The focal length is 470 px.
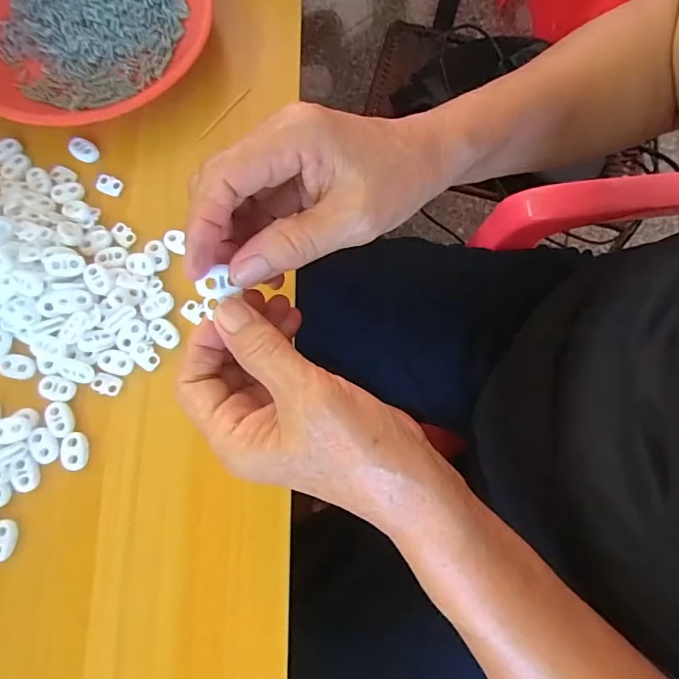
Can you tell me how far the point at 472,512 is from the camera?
219 mm

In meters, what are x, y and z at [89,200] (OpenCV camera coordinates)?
(-0.179, -0.100, 0.335)

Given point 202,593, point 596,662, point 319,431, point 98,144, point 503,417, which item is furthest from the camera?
point 503,417

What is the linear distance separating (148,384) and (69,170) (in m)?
0.17

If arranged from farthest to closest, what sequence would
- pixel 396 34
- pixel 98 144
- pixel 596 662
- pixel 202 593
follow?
pixel 396 34
pixel 98 144
pixel 202 593
pixel 596 662

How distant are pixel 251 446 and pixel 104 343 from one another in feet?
0.52

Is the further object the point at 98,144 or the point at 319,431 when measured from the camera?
the point at 98,144

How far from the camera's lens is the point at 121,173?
343 millimetres

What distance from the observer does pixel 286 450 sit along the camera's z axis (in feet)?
0.65

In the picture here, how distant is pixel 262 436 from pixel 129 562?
14.8 cm

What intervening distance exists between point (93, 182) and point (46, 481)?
0.677ft

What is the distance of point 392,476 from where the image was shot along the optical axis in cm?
19.5

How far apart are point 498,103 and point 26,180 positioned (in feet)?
1.04

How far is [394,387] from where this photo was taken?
1.461 ft

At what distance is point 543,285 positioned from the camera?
0.41 metres

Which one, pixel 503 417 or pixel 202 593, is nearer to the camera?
pixel 202 593

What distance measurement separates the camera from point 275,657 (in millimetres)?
273

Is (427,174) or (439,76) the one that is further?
(439,76)

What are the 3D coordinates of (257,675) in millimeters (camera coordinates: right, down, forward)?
(-47, 192, 266)

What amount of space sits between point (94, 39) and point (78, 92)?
0.154 feet

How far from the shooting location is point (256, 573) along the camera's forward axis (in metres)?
0.29

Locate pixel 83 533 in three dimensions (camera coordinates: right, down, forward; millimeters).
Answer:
(-153, 116, 279)

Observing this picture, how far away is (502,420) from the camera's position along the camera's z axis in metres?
0.40
